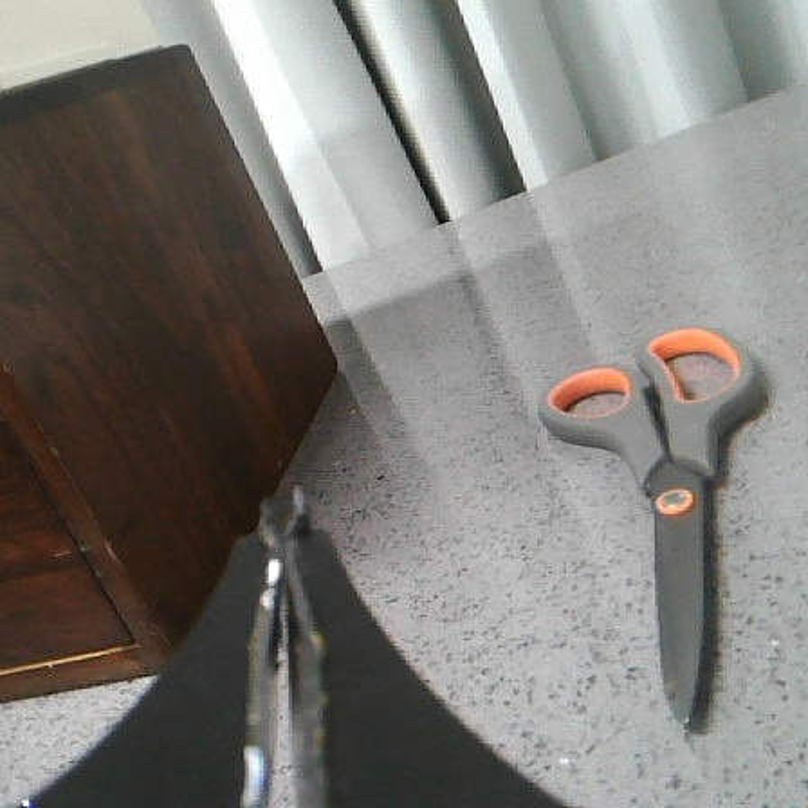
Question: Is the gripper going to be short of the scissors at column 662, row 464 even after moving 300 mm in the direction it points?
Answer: No.

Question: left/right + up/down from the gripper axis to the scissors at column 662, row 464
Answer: Right 127 mm and down 65 mm.

